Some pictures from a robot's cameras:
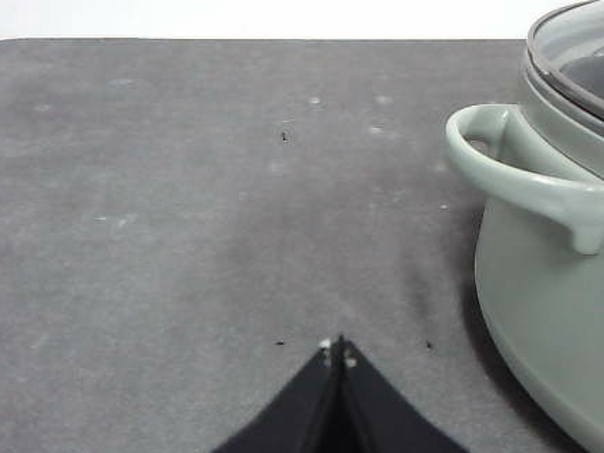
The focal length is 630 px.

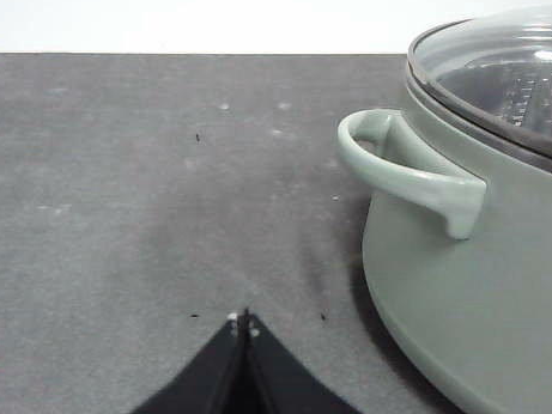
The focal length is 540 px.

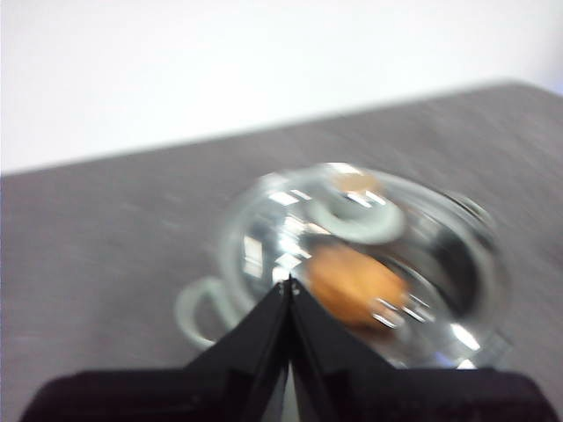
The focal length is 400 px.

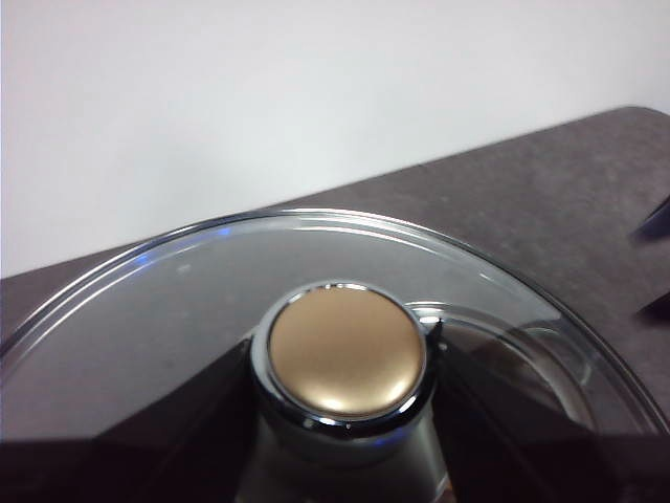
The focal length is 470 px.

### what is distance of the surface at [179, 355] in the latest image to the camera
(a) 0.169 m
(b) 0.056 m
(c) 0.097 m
a

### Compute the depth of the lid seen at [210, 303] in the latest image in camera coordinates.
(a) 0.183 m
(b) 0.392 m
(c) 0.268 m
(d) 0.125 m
a

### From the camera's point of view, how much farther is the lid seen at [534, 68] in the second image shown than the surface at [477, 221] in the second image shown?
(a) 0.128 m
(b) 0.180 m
a

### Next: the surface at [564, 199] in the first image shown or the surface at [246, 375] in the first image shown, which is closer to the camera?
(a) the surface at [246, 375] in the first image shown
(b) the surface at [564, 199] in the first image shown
b

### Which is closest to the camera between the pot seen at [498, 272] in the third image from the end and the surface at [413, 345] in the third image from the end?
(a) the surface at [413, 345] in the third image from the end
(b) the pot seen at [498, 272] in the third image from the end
b

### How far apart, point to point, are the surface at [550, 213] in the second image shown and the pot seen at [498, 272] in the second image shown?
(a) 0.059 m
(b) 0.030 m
b

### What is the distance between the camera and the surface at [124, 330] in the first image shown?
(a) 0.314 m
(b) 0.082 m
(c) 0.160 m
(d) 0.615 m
a

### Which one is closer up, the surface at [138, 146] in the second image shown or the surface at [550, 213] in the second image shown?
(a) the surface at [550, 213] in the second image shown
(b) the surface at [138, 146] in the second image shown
a

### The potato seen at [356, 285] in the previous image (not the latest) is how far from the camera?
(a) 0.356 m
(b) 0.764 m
a

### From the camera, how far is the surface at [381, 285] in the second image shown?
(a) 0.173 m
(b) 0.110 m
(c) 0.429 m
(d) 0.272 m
d

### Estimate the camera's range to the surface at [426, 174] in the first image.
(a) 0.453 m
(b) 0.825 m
a

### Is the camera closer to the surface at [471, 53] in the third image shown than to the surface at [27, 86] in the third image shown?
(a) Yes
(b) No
b

